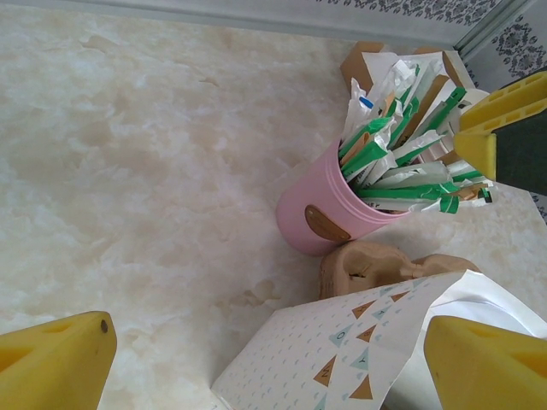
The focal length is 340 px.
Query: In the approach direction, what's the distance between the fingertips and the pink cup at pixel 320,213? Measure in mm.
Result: 246
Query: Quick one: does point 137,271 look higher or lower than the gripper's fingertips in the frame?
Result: Higher
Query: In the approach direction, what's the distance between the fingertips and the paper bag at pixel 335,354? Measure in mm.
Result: 55
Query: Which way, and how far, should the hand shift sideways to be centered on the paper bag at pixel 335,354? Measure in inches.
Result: right by 1.3
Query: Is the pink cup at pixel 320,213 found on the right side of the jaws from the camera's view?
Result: Yes
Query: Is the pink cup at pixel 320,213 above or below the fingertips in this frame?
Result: Above
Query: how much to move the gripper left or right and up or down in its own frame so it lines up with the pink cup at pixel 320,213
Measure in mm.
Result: right by 52 and down by 89
